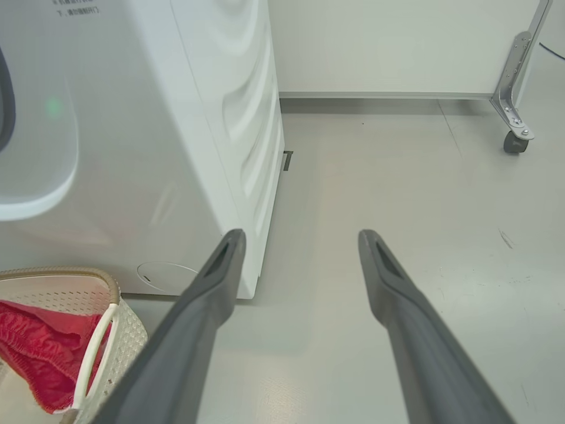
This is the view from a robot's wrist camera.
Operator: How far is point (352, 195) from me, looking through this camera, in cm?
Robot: 59.8
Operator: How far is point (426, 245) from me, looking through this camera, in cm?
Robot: 49.3
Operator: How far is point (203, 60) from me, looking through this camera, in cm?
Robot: 25.9
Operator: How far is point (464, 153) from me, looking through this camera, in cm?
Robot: 65.2
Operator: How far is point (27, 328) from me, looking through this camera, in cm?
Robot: 30.0
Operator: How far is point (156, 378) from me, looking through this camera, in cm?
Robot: 5.4
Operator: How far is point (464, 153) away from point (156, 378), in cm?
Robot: 75.8
